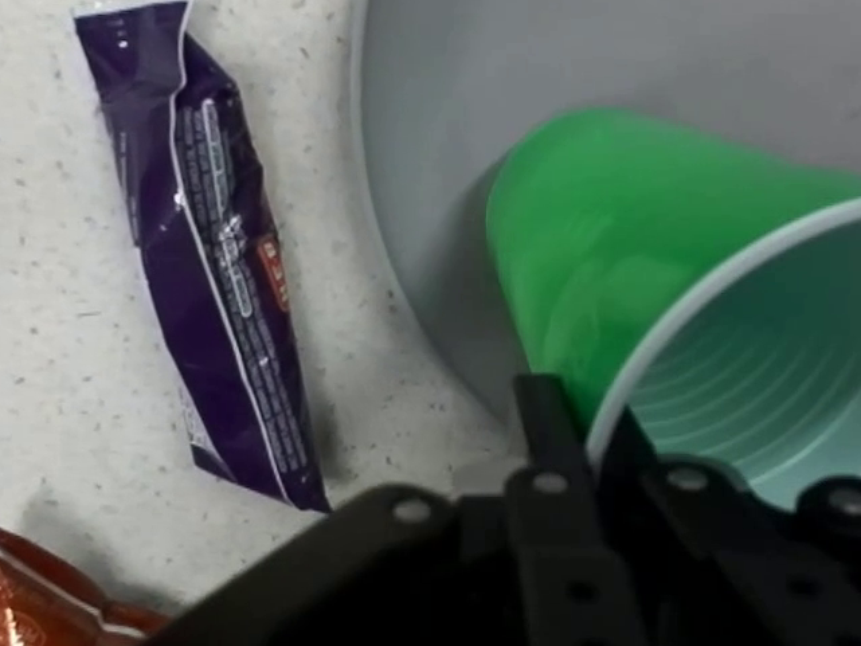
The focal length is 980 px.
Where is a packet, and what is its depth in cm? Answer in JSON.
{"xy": [190, 167], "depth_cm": 23.1}
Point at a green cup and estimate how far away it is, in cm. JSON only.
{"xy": [834, 324], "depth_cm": 19.8}
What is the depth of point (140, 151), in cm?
23.5
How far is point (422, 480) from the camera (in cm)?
31.0
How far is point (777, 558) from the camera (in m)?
0.102
